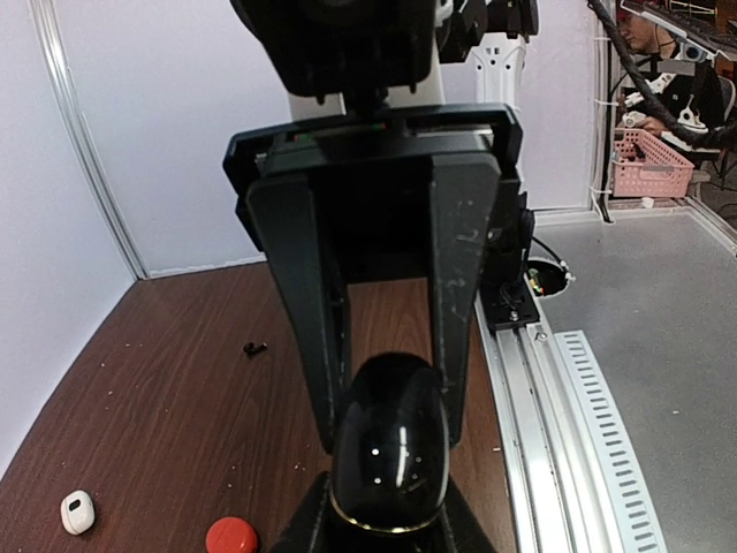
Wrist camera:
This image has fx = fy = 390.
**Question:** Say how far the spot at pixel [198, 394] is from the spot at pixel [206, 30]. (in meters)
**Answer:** Roughly 0.591 metres in a straight line.

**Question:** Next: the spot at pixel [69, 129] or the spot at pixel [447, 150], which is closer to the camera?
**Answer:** I'd say the spot at pixel [447, 150].

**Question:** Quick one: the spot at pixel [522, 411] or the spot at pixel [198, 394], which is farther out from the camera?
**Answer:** The spot at pixel [198, 394] is the farther one.

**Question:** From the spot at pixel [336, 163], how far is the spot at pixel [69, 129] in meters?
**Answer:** Looks like 0.840 metres.

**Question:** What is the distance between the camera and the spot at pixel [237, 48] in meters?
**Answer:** Roughly 0.546 metres from the viewpoint.

